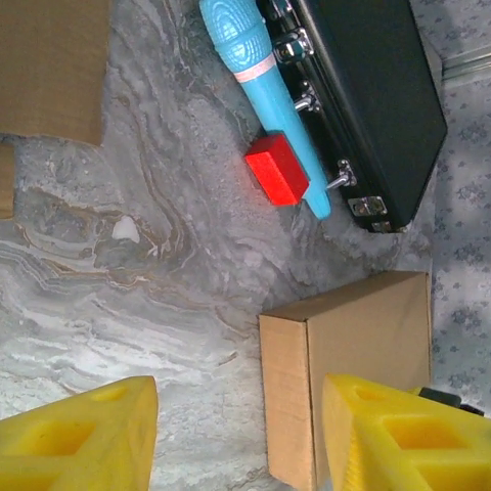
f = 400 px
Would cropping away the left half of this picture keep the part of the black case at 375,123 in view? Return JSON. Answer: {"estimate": "yes"}
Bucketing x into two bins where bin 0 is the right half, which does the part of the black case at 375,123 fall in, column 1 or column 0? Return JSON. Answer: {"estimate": "column 0"}
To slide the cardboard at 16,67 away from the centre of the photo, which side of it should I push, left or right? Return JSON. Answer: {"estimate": "right"}
